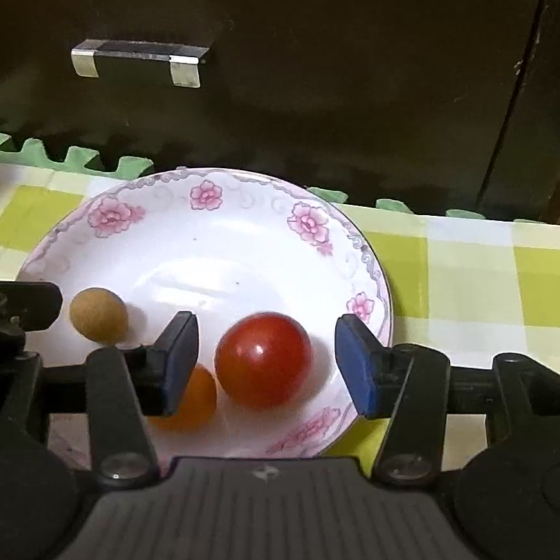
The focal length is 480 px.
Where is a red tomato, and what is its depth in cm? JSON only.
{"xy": [262, 359], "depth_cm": 18.0}
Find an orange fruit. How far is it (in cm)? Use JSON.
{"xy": [198, 406], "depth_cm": 17.7}
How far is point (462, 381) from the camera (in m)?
0.09
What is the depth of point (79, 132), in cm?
34.2
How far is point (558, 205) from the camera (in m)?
0.68
